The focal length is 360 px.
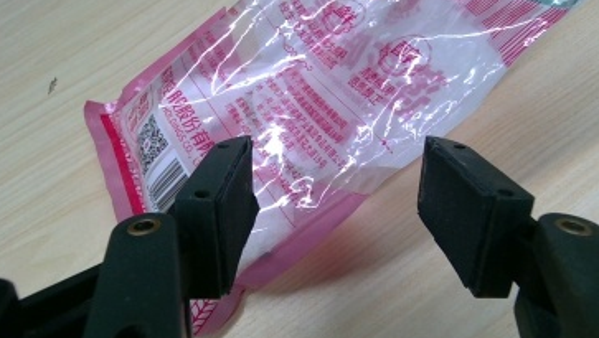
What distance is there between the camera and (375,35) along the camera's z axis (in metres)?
0.141

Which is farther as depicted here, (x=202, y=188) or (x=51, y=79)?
(x=51, y=79)

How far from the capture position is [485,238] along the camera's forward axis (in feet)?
0.230

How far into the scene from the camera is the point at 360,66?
5.45 inches

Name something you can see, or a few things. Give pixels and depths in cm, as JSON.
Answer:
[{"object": "pink bag", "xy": [329, 91], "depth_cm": 13.8}]

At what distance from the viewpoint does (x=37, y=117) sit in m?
0.248

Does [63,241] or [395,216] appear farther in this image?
[63,241]

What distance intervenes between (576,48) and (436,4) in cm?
8.2

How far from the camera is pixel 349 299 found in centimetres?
14.0

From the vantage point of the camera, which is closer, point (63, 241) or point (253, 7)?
point (253, 7)

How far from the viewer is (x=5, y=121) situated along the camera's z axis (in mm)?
256

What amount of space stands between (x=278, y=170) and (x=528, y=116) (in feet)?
0.376

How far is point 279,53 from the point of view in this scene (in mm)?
152

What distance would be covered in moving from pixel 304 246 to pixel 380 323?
0.041 m

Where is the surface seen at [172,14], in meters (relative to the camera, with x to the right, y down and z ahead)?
(-0.093, -0.115, 0.265)

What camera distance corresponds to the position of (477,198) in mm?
71

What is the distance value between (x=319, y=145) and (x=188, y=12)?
0.614ft

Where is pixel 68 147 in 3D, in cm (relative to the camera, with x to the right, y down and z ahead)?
(-14.3, -1.3, 22.6)
